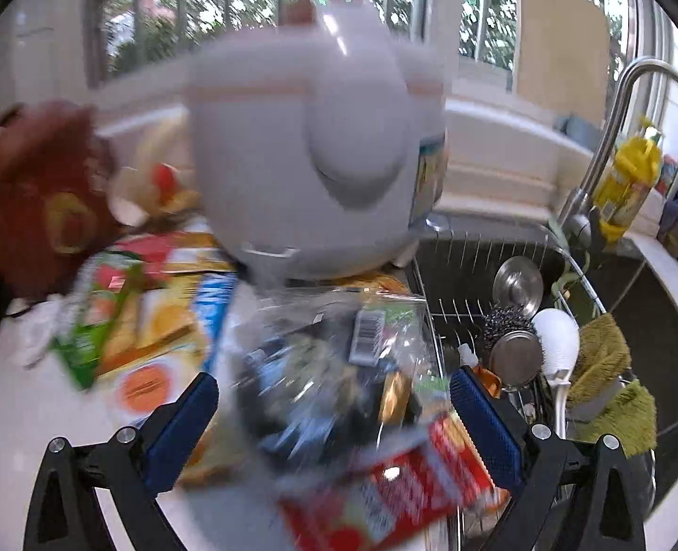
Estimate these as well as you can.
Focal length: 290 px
For the sink rack at 472,287 versus the red wrapper at 389,498, closer to the camera is the red wrapper.
Of the point at 378,224 and the point at 477,425, the one in front from the camera's view is the point at 477,425.
Measured point to point, the red wrapper at 389,498 and the sink rack at 472,287 are 274 millimetres apart.
The point at 406,249 has a depth from the camera of 242 millimetres.
From the look of it, the point at 273,102 is 123 millimetres from the camera.
The camera is separated from the point at 428,212 by 217 millimetres.
The point at 470,452 lies at roughly 131 millimetres from the camera.
